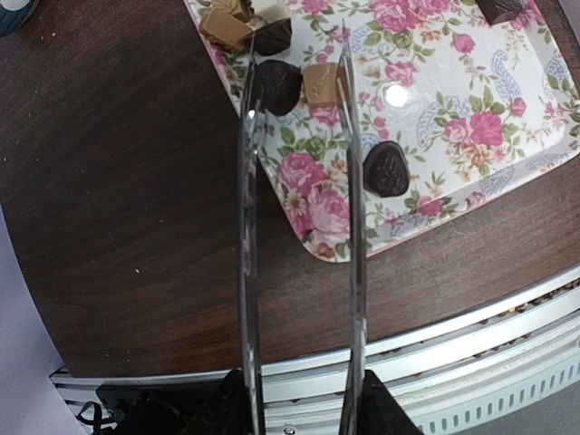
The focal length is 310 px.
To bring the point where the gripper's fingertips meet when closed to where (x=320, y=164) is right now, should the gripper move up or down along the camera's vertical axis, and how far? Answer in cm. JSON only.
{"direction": "up", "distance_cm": 9.0}

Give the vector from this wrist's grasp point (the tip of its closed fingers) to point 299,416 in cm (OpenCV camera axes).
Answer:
(0.0, 11.3, 13.7)

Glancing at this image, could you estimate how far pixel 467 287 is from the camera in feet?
0.62

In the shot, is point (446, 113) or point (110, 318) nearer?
point (446, 113)

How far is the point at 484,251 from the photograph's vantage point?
18.2cm

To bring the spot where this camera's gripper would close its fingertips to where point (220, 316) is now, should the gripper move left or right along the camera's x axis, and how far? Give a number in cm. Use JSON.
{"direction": "left", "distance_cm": 6.1}

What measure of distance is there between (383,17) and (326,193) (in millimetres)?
120

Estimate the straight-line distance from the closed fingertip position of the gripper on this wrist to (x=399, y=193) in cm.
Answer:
11.5

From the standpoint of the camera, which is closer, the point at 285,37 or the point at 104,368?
the point at 285,37

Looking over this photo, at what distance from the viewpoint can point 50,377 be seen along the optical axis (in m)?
0.30

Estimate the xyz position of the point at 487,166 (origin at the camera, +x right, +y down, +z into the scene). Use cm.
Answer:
(12.0, -3.8, 16.5)

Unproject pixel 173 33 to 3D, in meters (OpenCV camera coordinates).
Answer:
(-0.093, -0.144, 0.185)

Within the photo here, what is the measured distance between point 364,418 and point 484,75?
0.646ft

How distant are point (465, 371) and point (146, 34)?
36.7cm

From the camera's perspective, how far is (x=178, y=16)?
182 mm

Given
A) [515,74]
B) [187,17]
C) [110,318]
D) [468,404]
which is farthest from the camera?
[110,318]

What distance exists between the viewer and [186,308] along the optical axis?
0.23 meters

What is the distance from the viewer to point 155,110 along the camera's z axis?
0.20 metres

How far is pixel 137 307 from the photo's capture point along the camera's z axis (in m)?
0.24

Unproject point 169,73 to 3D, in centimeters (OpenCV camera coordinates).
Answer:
(-9.5, -11.2, 19.2)

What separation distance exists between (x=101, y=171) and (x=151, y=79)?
0.09 m

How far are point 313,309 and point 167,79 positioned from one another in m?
0.20

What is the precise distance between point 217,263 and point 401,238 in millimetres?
127

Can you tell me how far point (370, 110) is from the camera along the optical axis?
17.1 centimetres

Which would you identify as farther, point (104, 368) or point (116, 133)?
point (104, 368)

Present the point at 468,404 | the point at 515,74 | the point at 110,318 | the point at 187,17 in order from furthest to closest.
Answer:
the point at 110,318 > the point at 468,404 > the point at 187,17 > the point at 515,74

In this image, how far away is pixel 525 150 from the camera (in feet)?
0.52
